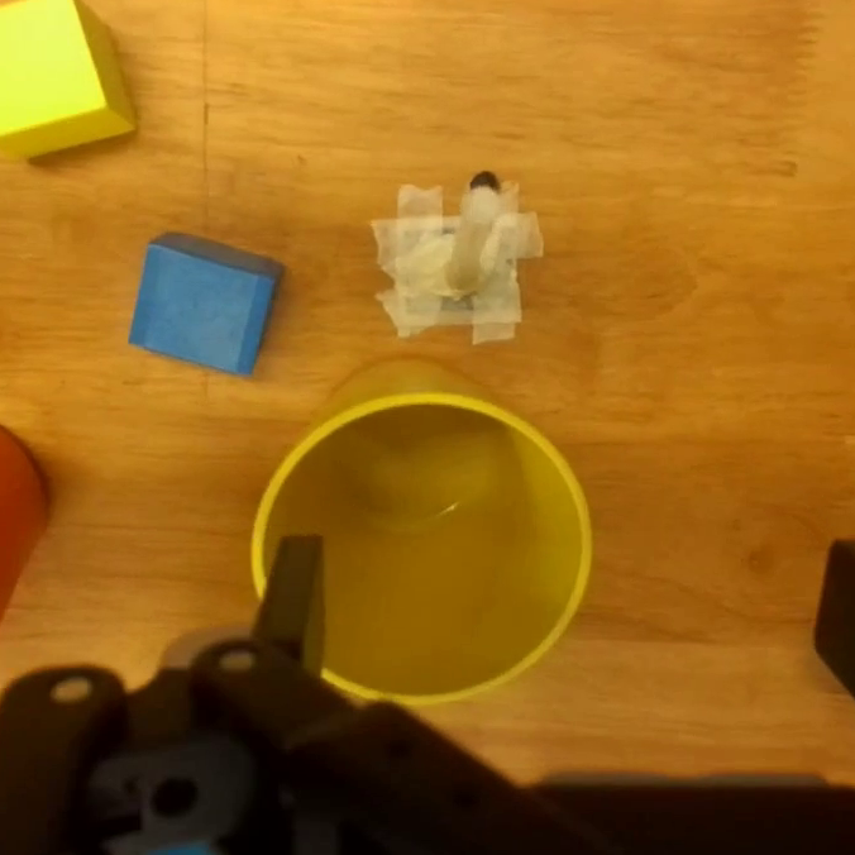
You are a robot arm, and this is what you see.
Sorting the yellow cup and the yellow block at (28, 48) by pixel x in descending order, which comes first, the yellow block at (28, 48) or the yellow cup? The yellow cup.
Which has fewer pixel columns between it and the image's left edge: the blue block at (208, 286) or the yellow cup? The blue block.
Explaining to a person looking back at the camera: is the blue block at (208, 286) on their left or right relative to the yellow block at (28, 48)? Left.
